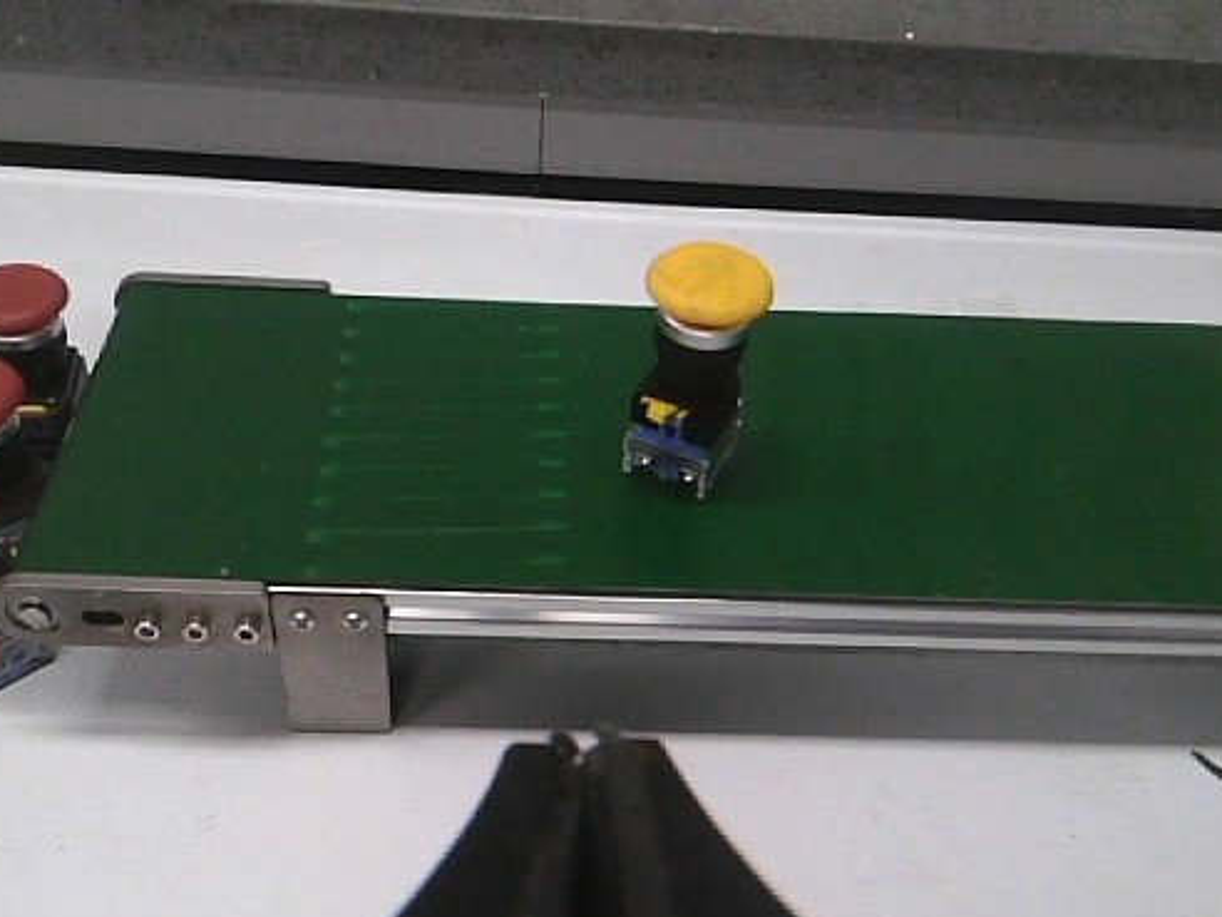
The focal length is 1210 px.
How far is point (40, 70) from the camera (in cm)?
60.9
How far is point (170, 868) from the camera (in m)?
0.372
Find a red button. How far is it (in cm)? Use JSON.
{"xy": [8, 299], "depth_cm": 44.0}
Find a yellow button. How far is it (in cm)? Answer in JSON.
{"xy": [709, 284], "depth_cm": 35.9}
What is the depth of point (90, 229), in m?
0.602
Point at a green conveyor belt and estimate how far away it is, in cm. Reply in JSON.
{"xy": [289, 436], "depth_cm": 40.7}
